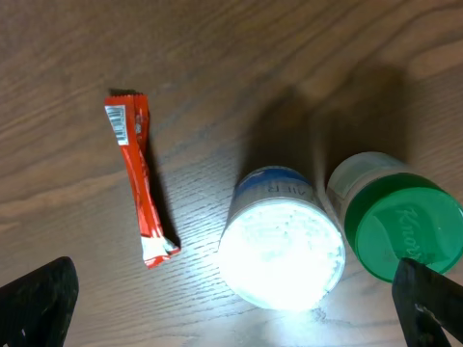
- What lateral and vertical jog brings the TCP onto the line toward the red sachet at (125, 106)?
- 8.5 centimetres left, 1.5 centimetres up
- how far do the fingers have to go forward to get to the red sachet at (125, 106)
- 17.5 centimetres
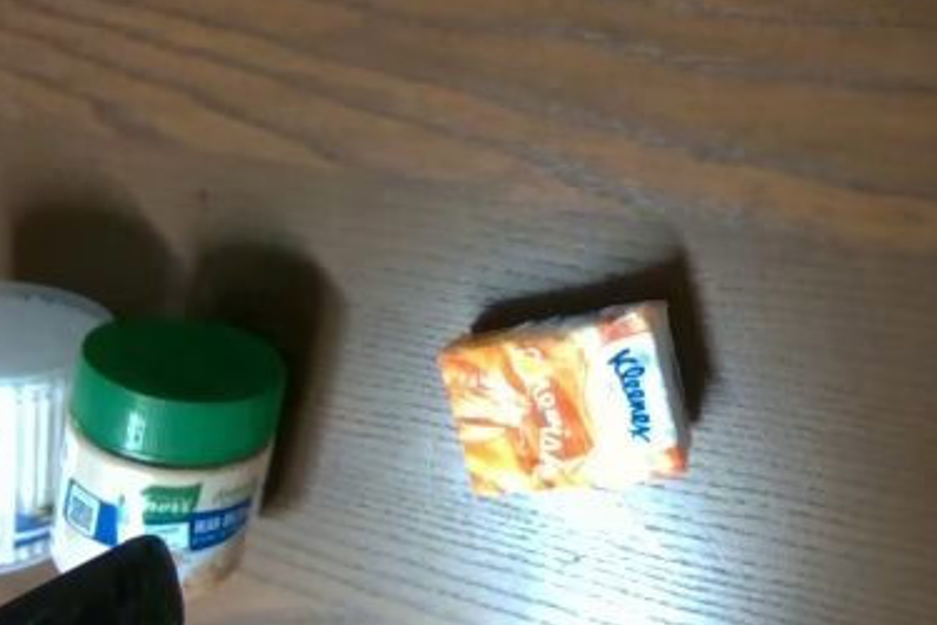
- how far do the fingers have to go forward to get to the orange packet at (560, 383)
- 14.6 centimetres
